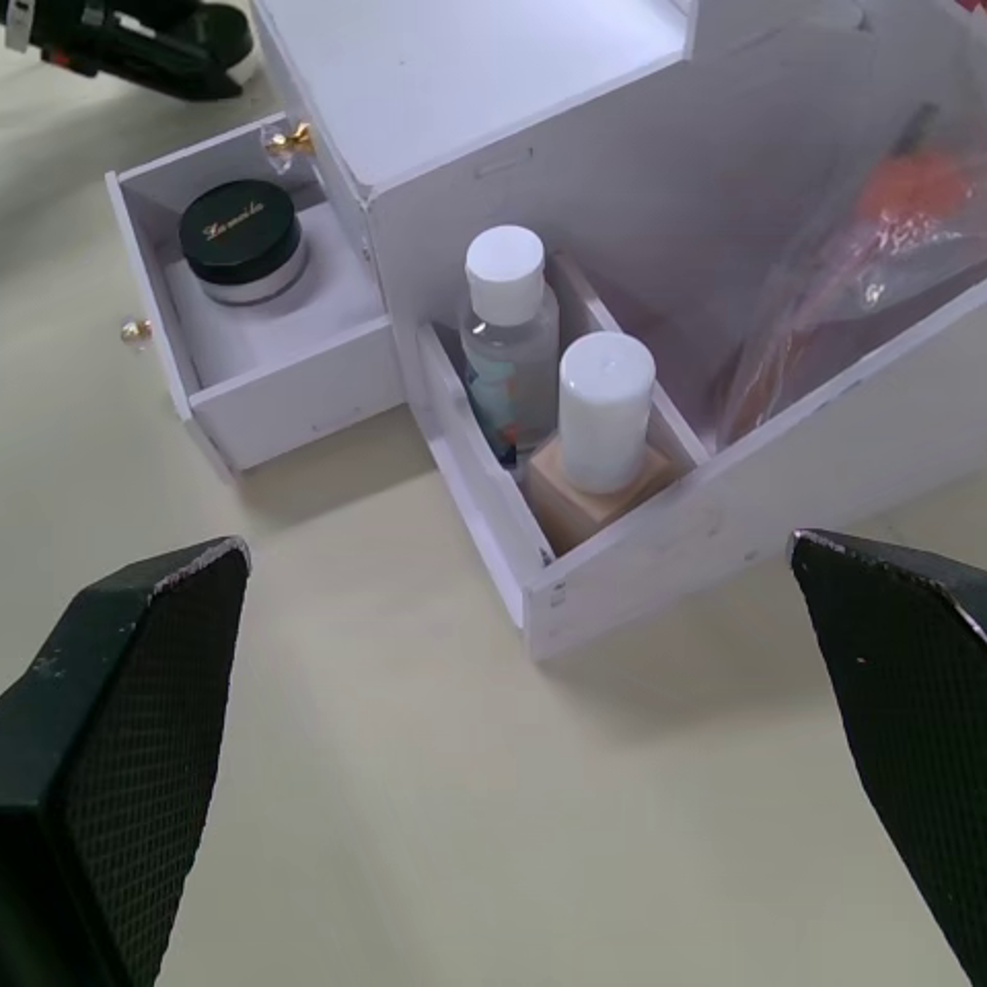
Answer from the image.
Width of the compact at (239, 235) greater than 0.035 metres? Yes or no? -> yes
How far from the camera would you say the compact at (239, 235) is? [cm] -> Depth: 36.9 centimetres.
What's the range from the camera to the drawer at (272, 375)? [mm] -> I'd estimate 314 millimetres.
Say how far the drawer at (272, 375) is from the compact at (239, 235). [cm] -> Around 9.5 centimetres, point to point.
